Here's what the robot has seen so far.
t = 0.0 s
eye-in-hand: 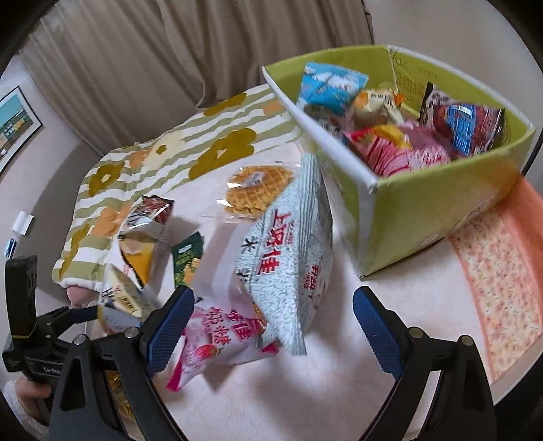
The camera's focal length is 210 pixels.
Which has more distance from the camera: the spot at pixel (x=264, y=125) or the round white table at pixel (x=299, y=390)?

the spot at pixel (x=264, y=125)

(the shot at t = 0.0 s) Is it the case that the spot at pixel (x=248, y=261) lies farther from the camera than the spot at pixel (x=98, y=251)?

no

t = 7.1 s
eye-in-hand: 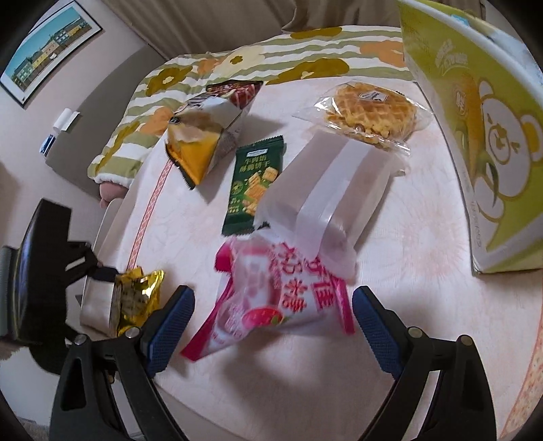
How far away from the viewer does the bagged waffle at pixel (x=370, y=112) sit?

approx. 140 millimetres

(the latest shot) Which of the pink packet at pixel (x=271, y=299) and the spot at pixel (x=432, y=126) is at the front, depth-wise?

the pink packet at pixel (x=271, y=299)

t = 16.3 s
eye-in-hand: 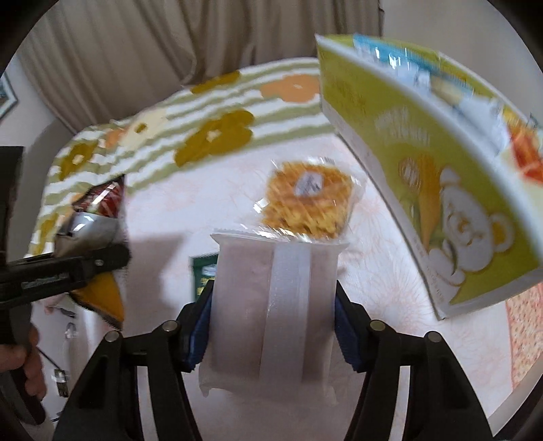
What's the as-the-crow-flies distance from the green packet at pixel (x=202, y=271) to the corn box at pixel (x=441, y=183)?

approx. 197 millimetres

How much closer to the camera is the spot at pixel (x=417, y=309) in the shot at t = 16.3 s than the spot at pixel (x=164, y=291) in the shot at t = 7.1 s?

45 millimetres

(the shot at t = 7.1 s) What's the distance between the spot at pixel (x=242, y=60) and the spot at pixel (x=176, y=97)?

approx. 354 millimetres

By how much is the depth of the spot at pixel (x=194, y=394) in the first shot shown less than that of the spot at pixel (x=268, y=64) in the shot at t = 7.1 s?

491 millimetres

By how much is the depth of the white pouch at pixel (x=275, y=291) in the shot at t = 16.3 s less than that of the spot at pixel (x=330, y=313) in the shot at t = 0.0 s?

74 millimetres

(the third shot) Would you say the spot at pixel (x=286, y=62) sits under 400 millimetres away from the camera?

no

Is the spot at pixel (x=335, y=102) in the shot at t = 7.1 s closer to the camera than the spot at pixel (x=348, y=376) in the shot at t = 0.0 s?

no

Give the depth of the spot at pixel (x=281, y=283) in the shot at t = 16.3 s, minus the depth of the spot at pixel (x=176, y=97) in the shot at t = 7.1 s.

-662 millimetres

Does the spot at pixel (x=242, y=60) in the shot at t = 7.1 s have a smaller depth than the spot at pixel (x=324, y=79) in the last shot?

no

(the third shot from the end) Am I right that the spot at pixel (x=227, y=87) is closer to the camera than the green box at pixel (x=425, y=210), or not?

no

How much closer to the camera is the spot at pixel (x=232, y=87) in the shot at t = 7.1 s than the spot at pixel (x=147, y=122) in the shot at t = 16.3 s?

576 millimetres

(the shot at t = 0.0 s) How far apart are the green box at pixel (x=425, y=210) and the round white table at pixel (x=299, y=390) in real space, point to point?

approx. 167 millimetres

